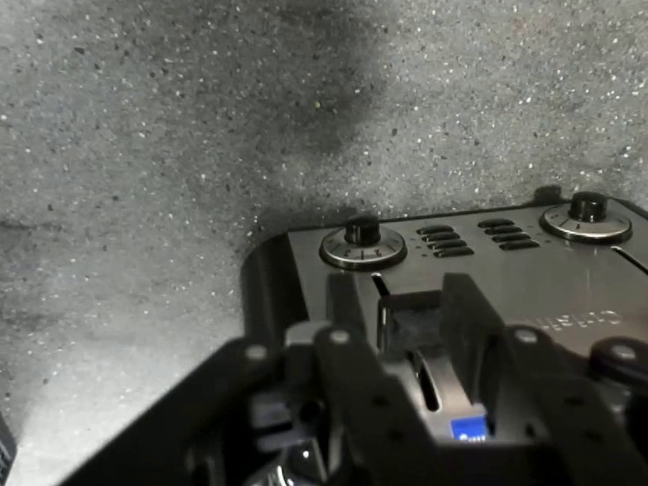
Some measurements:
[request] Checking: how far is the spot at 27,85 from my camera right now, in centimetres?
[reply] Approx. 30.8 cm
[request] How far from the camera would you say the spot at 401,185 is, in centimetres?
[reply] Approx. 37.8 cm
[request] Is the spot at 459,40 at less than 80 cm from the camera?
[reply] Yes
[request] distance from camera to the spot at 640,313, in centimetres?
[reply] Approx. 28.3 cm
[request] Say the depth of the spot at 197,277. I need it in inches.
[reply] Approx. 14.9 in
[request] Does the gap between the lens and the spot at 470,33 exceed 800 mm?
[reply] No
